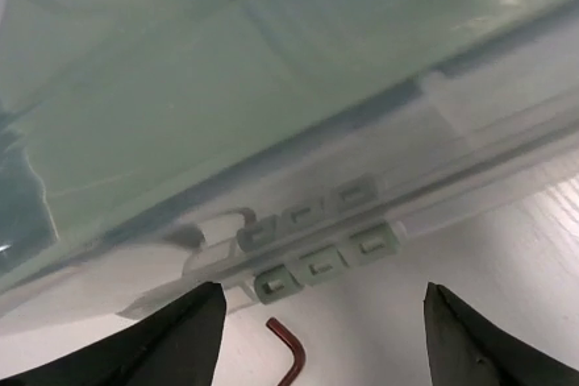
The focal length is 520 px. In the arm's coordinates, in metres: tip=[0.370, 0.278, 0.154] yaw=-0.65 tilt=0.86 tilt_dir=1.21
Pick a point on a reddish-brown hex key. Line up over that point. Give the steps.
Reddish-brown hex key: pixel (299, 356)
Where the gripper would land: (412, 251)
Offset right in the picture ≈ -0.068 m
Offset up in the picture ≈ -0.066 m
Picture right, in the arm's axes = (cos(yaw), sin(yaw)) = (cos(-0.65), sin(-0.65)) = (0.796, -0.605)
Picture up, in the arm's axes = (-sin(yaw), cos(yaw)) = (0.605, 0.796)
Move = offset right × picture right + offset up × picture up = -0.068 × (0.796, -0.605) + (-0.066) × (0.605, 0.796) = (-0.094, -0.011) m
New position = tip + move = (0.370, 0.278) + (-0.094, -0.011) = (0.276, 0.267) m
Length of the move = √((-0.094)² + (-0.011)²) = 0.095 m
Lined up already (within 0.02 m)? 0.095 ≥ 0.02, so no
